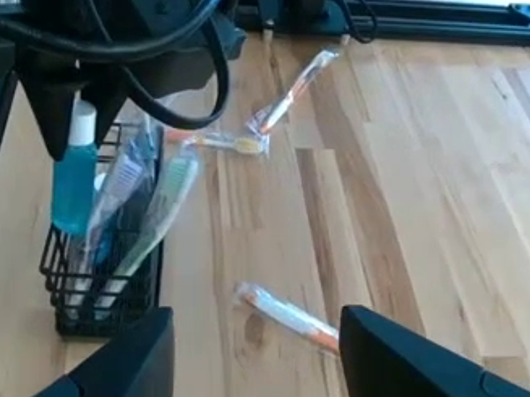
**Question:** Determine whether the toothbrush at pixel column 179, row 177 is within 9 cm of the end-effector fingertips.
**Answer:** No

**Question:** Compute the displacement from the fingertips to the white cap at pixel column 85, row 114 in the end-effector frame.
**Answer:** Move 9 cm to the left, 1 cm up and 22 cm forward.

